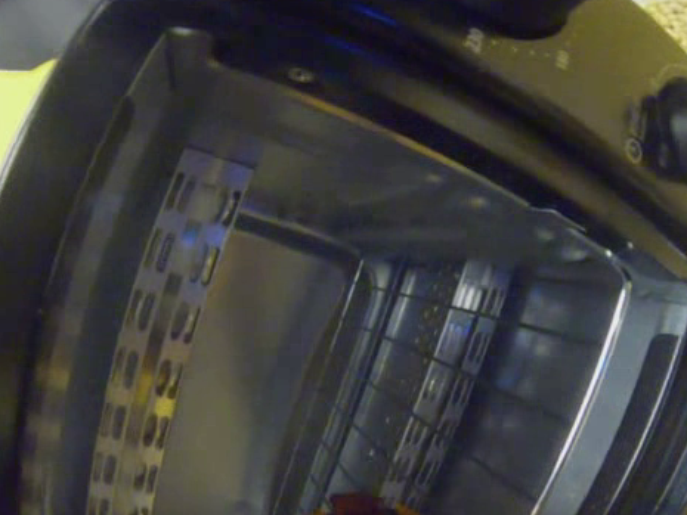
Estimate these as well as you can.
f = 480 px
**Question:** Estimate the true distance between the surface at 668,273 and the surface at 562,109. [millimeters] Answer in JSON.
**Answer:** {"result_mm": 68}

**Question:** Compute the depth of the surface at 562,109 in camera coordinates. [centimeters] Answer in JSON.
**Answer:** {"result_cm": 8.2}

